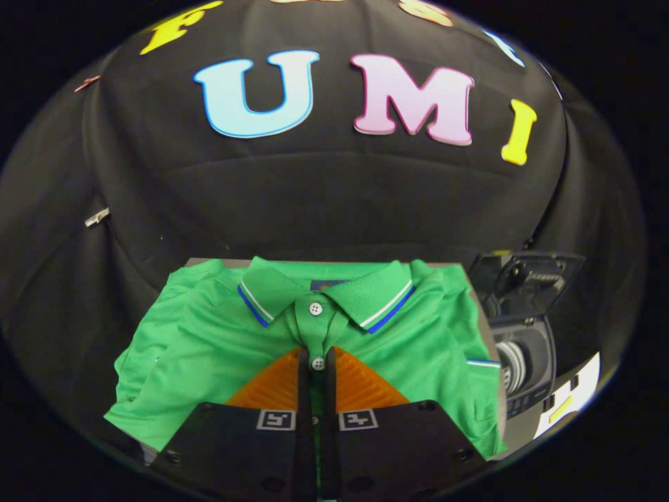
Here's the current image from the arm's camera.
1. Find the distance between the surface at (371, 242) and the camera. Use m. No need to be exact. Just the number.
0.77
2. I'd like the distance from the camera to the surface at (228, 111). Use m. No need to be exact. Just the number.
0.42
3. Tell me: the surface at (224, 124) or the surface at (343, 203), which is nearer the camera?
surface at (224, 124)
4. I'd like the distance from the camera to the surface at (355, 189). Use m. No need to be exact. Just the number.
0.64
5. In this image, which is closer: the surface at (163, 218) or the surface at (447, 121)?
surface at (447, 121)
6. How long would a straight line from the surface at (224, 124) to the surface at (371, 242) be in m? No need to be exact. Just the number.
0.62
